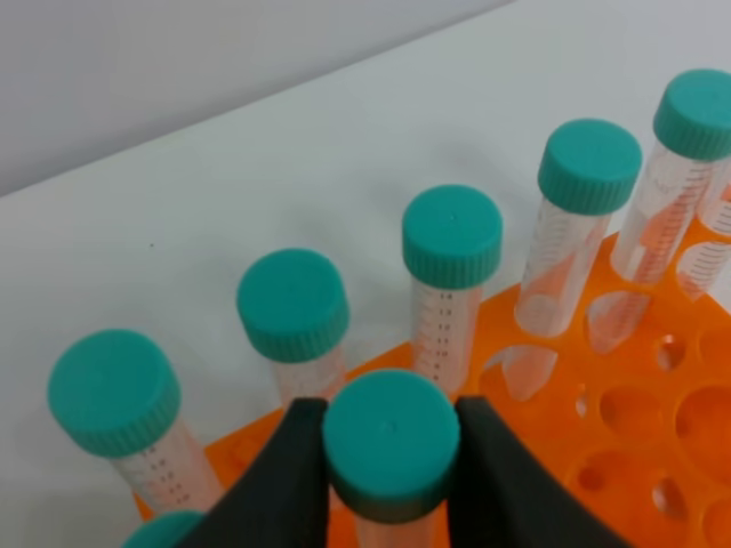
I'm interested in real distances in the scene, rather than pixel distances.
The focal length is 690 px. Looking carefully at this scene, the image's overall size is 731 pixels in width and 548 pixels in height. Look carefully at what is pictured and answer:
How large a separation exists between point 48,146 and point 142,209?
0.162ft

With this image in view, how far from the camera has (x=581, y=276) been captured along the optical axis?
181mm

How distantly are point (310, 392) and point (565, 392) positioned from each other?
0.093 metres

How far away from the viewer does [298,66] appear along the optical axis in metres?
0.346

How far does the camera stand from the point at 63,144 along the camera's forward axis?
0.306 m

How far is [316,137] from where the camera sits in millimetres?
330

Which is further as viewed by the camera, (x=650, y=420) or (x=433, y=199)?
(x=650, y=420)

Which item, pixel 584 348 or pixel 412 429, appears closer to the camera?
pixel 412 429

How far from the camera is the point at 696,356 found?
19.4cm

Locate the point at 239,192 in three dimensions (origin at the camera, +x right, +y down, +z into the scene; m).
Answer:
(-0.056, -0.034, 0.308)

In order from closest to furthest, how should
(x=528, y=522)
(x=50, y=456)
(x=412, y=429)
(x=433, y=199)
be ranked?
(x=528, y=522), (x=412, y=429), (x=433, y=199), (x=50, y=456)

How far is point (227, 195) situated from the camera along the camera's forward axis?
30.6cm

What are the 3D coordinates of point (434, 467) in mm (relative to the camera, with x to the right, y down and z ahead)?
(10, 28, 99)

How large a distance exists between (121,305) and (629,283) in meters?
0.185

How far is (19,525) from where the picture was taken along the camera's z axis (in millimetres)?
229

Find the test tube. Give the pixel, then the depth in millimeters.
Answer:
(392, 443), 101 millimeters

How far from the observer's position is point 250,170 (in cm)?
31.6

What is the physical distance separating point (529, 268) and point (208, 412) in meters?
0.128
